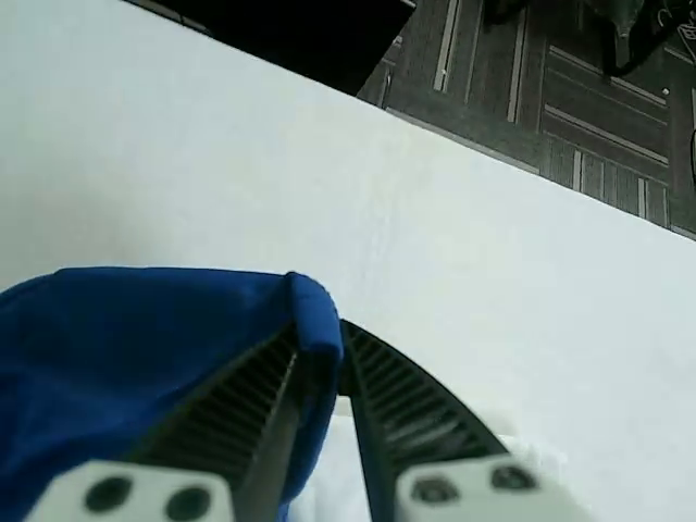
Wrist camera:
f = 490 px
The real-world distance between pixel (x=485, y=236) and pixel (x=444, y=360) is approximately 0.100 meters.
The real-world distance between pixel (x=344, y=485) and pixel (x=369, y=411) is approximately 0.188 meters.
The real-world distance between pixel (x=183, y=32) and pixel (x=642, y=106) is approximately 1.597 meters.
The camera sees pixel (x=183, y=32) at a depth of 0.335 meters.
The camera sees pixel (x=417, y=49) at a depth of 1.310 meters.
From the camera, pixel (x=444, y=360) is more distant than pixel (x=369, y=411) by 0.224 meters.
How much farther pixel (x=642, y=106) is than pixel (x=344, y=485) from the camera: 1.272 meters.
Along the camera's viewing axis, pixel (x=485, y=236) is 0.362 meters out.
